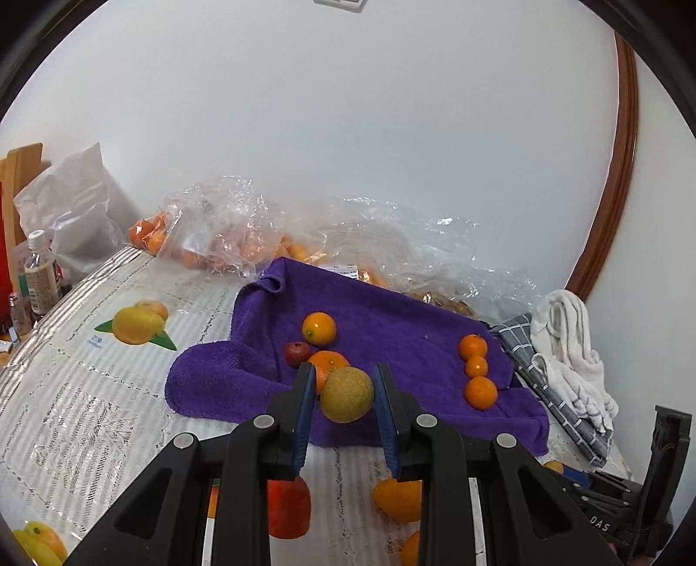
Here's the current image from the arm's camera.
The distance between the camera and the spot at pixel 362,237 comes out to 0.385 meters.
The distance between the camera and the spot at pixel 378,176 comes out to 0.403 meters.
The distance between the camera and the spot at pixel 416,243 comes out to 0.415 meters.
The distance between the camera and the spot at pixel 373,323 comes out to 0.340 meters.
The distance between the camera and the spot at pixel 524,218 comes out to 0.454 meters.
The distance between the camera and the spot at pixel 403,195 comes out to 0.421 meters.
